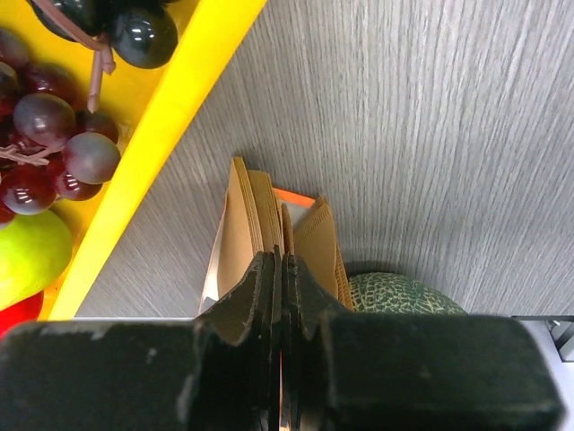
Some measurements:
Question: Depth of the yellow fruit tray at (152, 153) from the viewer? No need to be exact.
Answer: 11 cm

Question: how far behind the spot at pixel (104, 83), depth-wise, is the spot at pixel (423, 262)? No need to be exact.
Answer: 8 cm

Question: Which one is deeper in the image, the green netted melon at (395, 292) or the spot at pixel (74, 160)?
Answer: the green netted melon at (395, 292)

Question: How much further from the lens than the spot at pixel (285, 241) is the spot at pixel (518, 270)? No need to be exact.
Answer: 7 cm

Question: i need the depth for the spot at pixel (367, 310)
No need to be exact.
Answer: 19 cm

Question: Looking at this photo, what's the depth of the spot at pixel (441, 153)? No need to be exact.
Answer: 17 cm

